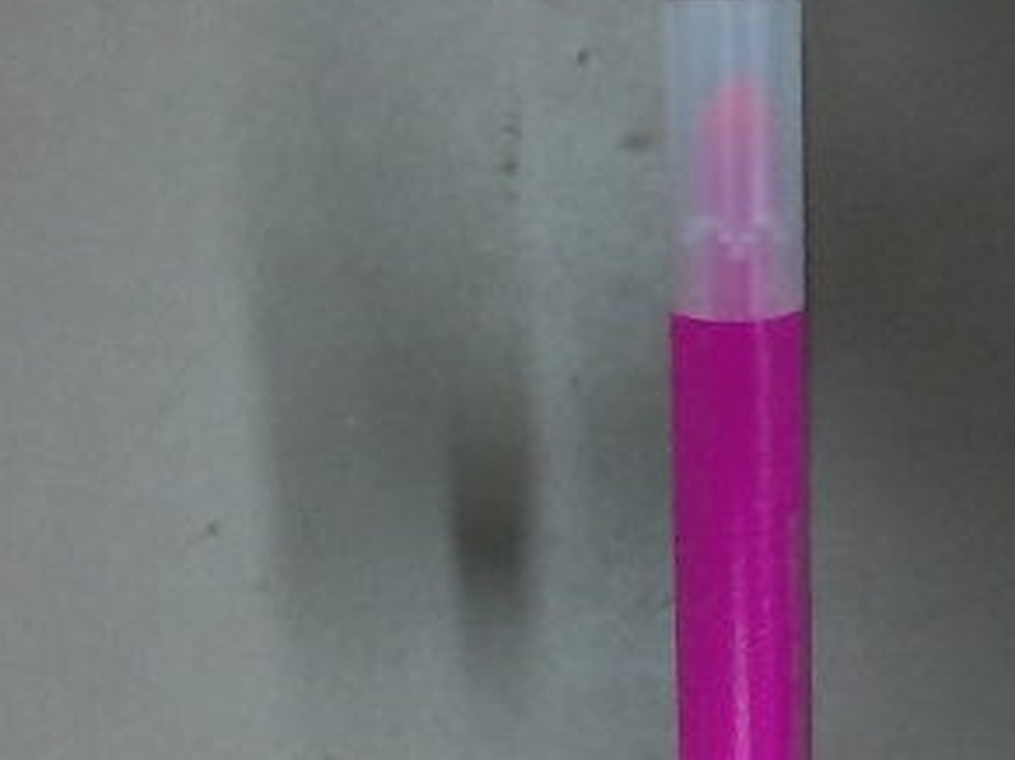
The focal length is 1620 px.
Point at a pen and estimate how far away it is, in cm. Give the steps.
Position in the image: (729, 47)
Endpoints: (678, 559), (807, 557)
Span in pixels = √((807 − 678)² + (559 − 557)²) = 129 px
Actual span ≈ 1.4 cm
Depth = focal length × actual span ÷ span in pixels = 1620 × 1.4 ÷ 129 = 17.6 cm
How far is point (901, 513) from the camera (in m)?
0.187
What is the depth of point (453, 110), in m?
0.180
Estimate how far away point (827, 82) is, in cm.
17.9
